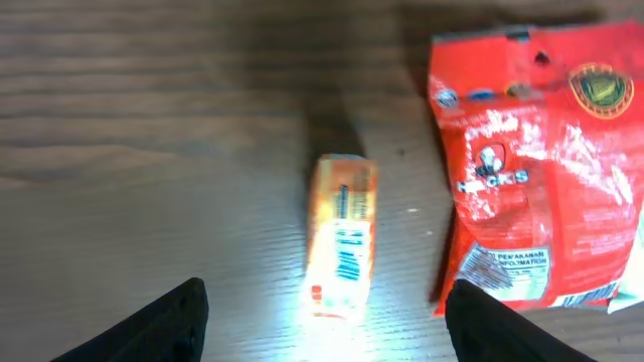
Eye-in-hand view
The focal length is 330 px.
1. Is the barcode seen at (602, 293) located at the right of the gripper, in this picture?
yes
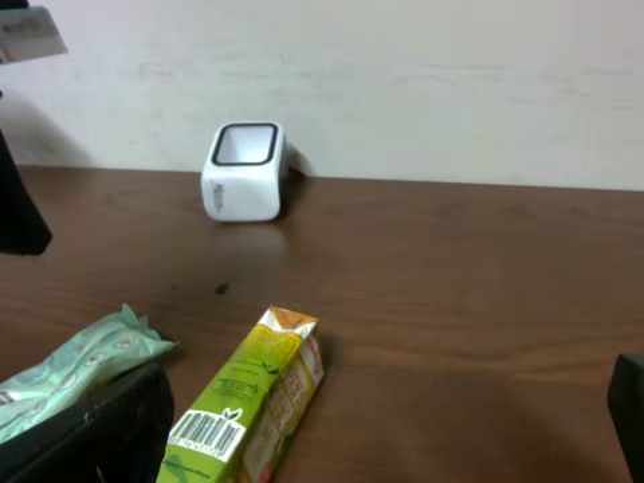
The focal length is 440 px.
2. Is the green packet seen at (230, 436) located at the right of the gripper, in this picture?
no
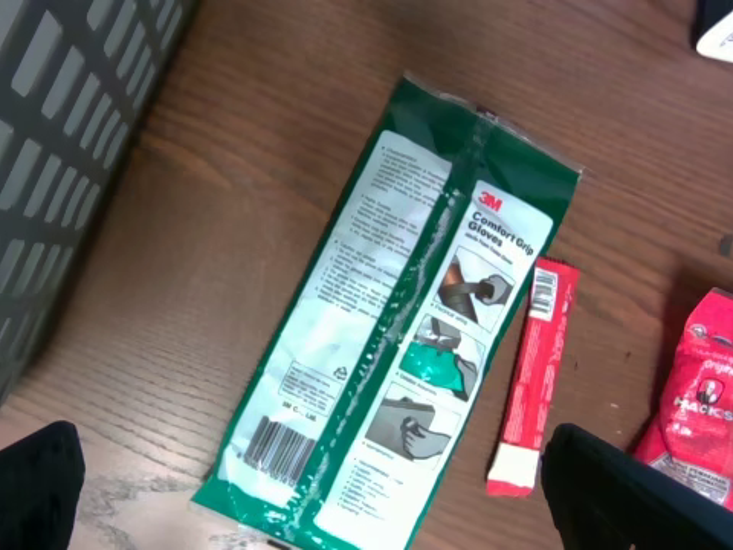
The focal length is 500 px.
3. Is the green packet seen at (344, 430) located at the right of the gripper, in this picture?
yes
